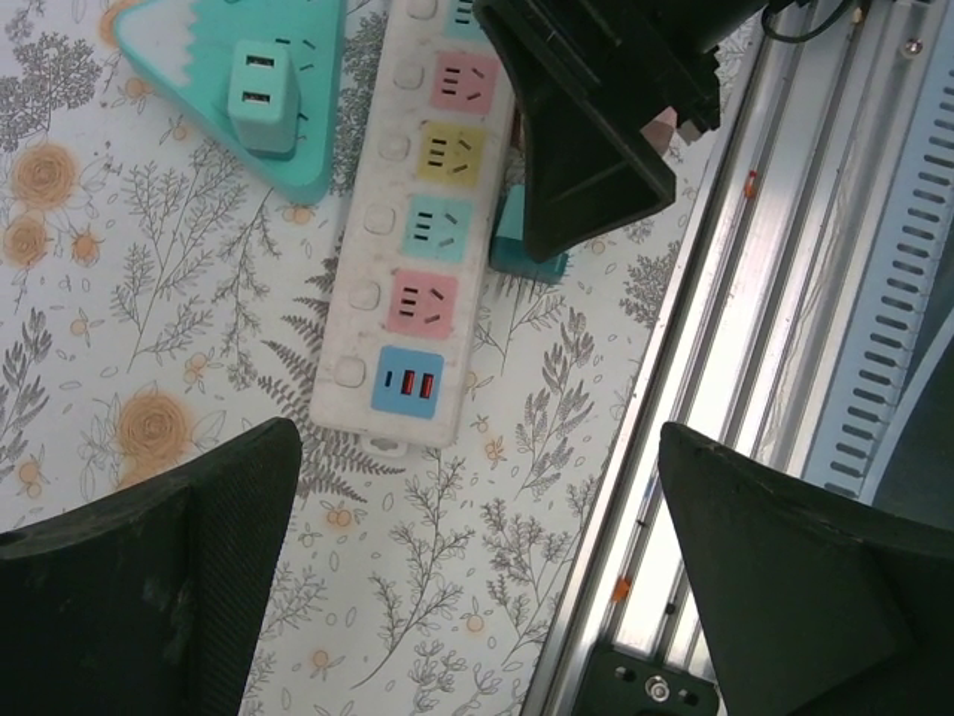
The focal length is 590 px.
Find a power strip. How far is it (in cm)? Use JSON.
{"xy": [395, 349], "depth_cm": 30.9}
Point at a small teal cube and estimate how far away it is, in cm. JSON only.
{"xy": [263, 82], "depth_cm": 27.3}
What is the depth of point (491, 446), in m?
0.333
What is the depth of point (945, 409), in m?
0.325
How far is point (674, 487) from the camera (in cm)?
13.5
